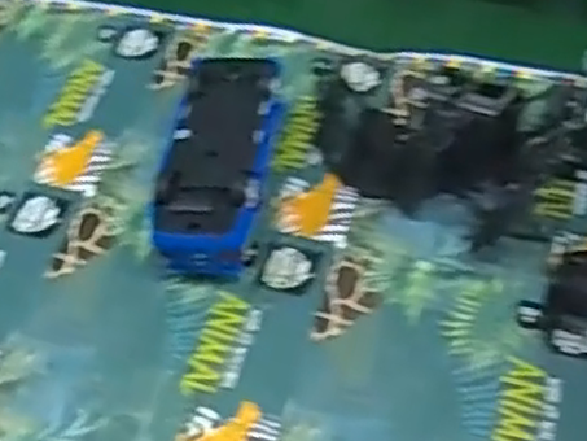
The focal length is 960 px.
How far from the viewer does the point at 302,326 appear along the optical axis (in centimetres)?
46.4

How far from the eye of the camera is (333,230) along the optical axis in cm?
50.2

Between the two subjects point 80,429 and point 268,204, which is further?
point 268,204

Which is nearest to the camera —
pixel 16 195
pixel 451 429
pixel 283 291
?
pixel 451 429

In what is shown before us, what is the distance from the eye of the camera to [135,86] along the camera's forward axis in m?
0.577

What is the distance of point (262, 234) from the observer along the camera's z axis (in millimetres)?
496

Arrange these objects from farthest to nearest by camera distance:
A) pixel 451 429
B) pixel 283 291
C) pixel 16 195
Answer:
pixel 16 195 > pixel 283 291 > pixel 451 429

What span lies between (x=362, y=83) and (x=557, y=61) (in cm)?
13.2

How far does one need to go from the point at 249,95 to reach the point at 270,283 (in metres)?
0.100

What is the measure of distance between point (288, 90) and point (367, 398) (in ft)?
0.679

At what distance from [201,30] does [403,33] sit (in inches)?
5.16

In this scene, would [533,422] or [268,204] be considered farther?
[268,204]

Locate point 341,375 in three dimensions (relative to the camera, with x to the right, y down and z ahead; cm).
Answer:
(2.2, 7.1, 44.3)

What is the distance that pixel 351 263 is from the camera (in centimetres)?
48.6

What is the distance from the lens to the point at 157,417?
429 millimetres

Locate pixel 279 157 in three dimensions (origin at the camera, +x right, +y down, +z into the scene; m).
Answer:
(-0.008, -0.035, 0.532)

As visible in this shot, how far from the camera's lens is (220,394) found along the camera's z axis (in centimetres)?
43.8

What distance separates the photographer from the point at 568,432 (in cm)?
42.3

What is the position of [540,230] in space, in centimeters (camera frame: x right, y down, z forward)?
(12.7, 0.5, 50.2)

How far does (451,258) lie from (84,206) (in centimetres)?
19.6

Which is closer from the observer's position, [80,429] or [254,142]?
[80,429]

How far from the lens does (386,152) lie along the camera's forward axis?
492 millimetres

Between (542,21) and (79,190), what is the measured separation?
304 mm
